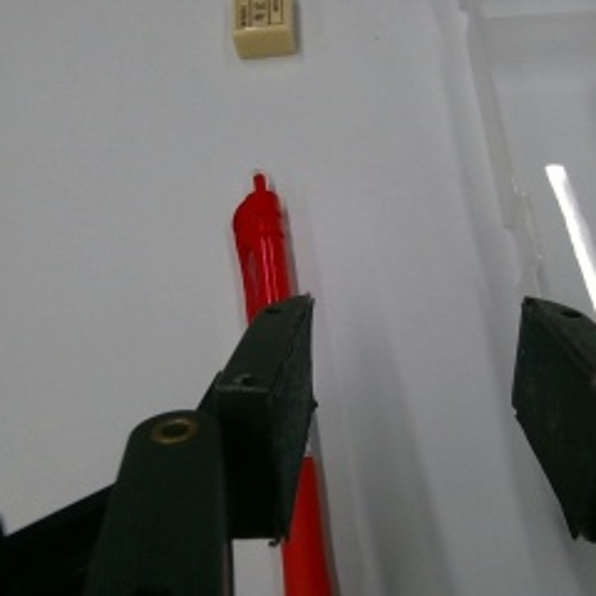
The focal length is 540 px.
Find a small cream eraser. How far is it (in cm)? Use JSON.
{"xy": [264, 26], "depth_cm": 20.3}
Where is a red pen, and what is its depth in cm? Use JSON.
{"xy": [259, 214], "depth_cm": 17.3}
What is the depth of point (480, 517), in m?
0.14
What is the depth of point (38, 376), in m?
0.17
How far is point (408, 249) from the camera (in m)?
0.18
